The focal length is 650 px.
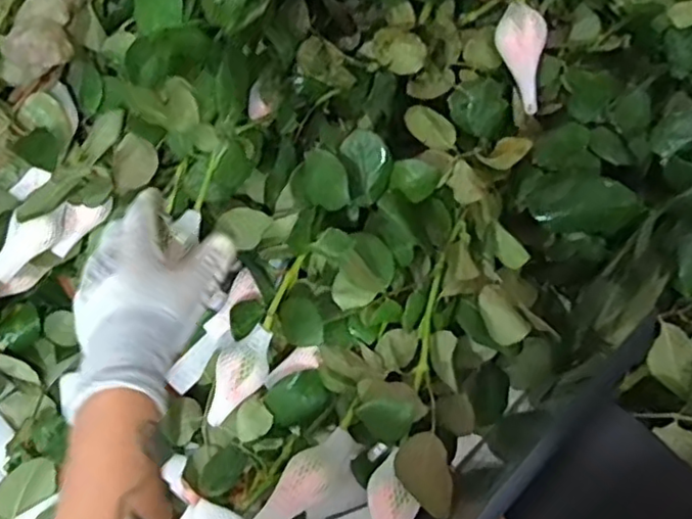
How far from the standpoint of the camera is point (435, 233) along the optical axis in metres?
0.471

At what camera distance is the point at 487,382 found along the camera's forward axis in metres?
0.481

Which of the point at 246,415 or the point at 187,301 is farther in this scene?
the point at 246,415

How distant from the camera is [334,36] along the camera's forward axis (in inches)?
21.99

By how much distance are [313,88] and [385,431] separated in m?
0.291

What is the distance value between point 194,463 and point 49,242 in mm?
206

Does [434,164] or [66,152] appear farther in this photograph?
[66,152]

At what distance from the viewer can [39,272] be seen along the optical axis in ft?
1.692

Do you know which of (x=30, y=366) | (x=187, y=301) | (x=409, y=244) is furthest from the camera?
(x=30, y=366)

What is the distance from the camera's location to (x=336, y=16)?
55.0 centimetres

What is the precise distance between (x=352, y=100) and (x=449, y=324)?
218 millimetres

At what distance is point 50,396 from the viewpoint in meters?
0.484

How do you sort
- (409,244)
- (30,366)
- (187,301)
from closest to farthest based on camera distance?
(187,301) → (409,244) → (30,366)

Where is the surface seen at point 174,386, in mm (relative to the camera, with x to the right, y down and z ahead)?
(-132, 97, 486)

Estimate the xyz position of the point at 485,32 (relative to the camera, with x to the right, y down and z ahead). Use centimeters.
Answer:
(10.5, -17.4, 53.4)

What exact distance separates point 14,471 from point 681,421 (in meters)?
0.440

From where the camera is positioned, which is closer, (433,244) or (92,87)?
(433,244)

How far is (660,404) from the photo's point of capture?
0.408 meters

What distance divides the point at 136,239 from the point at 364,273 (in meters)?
0.148

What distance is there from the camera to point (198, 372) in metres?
0.491

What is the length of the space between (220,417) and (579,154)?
1.086 feet

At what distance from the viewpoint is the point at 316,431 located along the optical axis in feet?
1.498

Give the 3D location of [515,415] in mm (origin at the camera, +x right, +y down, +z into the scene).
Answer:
(124, 116, 489)
